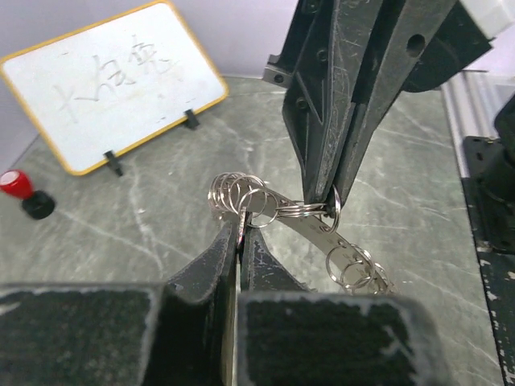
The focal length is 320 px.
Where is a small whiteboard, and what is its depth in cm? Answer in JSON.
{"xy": [102, 88], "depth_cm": 50.5}
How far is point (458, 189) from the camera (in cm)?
44.4
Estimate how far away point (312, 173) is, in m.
0.145
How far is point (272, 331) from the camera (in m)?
0.032
